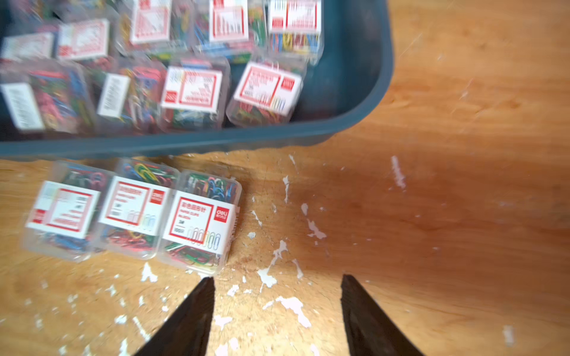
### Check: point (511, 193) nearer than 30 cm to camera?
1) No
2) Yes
2

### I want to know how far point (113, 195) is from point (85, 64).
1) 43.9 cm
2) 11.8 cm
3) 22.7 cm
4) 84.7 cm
2

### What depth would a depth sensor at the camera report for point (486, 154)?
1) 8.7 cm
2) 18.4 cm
2

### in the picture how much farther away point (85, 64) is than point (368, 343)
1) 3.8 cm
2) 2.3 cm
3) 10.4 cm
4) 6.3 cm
3

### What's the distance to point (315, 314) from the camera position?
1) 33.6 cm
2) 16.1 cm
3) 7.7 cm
2

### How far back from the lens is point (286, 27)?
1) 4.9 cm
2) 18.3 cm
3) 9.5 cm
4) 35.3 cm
2

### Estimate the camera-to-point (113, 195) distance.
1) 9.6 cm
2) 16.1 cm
2

